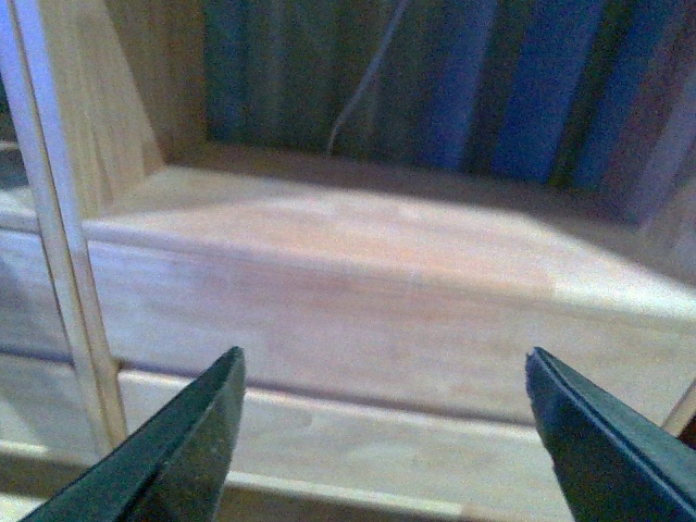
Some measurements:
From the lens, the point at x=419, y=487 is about 48.0 cm away.
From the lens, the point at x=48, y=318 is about 40.7 cm away.
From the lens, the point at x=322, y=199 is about 46.7 cm away.
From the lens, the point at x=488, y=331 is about 36.5 cm away.
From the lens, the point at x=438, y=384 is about 40.0 cm away.
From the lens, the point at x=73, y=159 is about 33.1 cm away.
